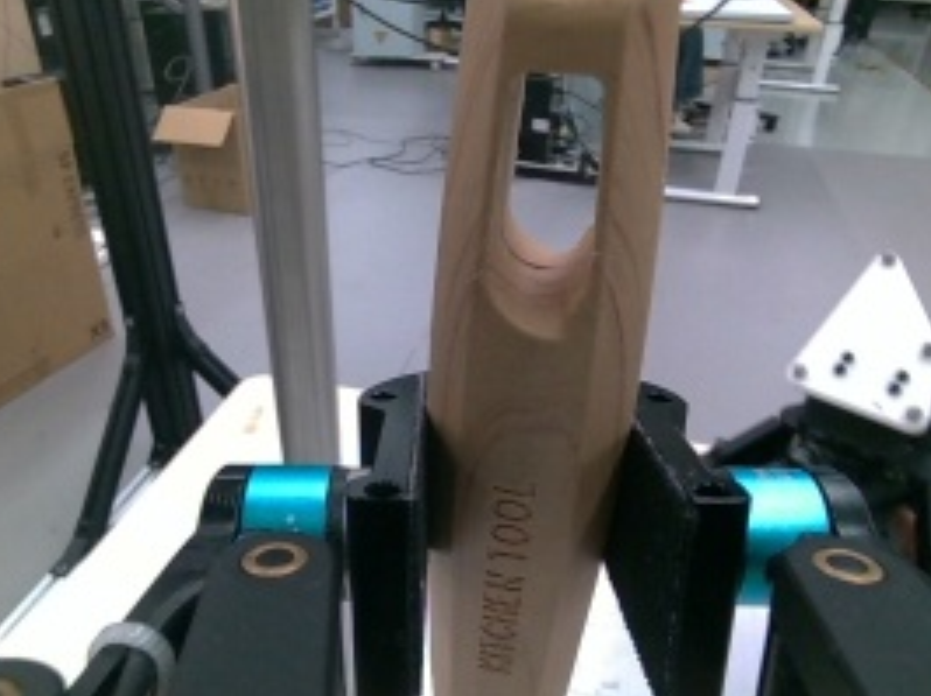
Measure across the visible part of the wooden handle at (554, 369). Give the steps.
Real span: about 2.5 cm
Edges: (431, 357), (640, 378)
Span in the image = sqrt((640 - 431)^2 + (378 - 357)^2) = 210 px
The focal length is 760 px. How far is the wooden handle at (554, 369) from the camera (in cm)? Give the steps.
Distance = focal length * real span / span in the image = 760 * 2.5 / 210 = 9.0 cm
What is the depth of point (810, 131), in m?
3.797
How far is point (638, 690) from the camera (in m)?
0.453
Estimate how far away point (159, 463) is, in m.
1.576
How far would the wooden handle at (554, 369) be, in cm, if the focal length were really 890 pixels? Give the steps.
Distance = focal length * real span / span in the image = 890 * 2.5 / 210 = 10.6 cm
